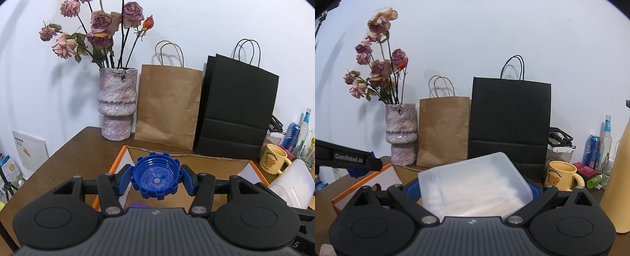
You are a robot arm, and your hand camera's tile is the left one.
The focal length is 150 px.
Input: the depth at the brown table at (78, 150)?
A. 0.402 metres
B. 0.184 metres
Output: A.
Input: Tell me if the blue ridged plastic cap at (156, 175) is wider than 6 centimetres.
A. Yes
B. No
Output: B.
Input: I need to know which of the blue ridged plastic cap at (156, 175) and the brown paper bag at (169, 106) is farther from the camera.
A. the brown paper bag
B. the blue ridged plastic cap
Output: A.
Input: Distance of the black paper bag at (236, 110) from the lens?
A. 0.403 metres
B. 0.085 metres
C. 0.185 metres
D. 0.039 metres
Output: A.
